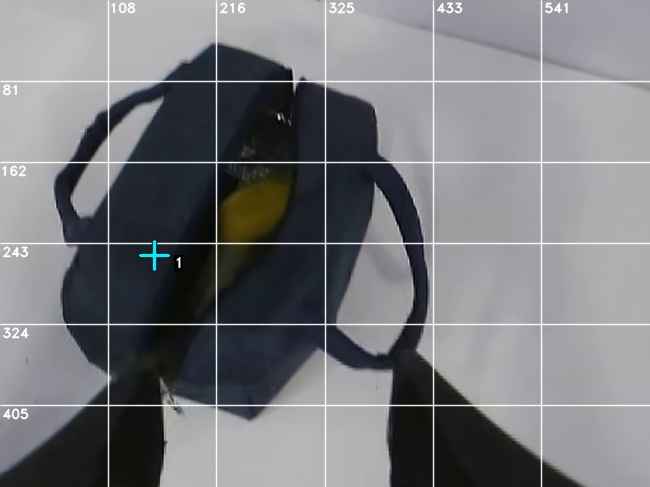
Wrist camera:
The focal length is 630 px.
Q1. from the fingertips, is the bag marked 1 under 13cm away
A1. no

